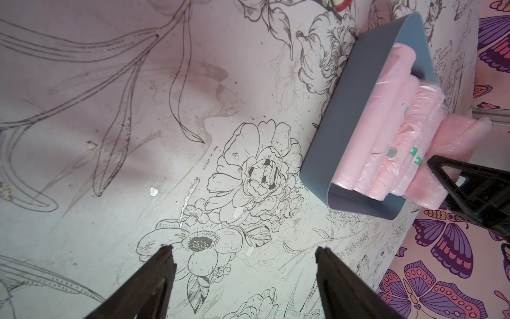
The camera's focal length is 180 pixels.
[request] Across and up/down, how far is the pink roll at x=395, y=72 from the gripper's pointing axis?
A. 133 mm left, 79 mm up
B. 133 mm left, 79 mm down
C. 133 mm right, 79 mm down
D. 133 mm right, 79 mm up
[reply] D
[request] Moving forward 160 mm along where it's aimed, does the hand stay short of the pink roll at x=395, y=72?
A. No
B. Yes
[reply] A
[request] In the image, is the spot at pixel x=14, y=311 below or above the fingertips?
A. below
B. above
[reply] A
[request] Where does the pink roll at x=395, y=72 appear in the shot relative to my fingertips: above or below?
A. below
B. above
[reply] B
